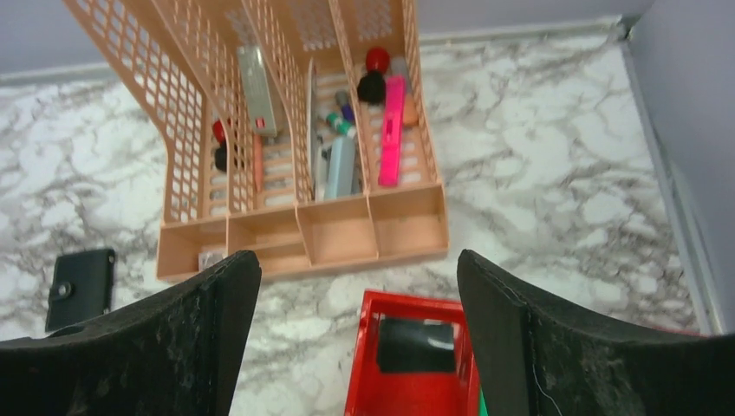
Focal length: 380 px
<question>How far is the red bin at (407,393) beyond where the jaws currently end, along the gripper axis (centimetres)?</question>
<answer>Around 3.0cm</answer>
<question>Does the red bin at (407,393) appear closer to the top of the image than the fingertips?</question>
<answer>No</answer>
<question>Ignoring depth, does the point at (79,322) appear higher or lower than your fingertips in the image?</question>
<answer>Lower</answer>
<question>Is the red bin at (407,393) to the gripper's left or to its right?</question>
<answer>Right</answer>
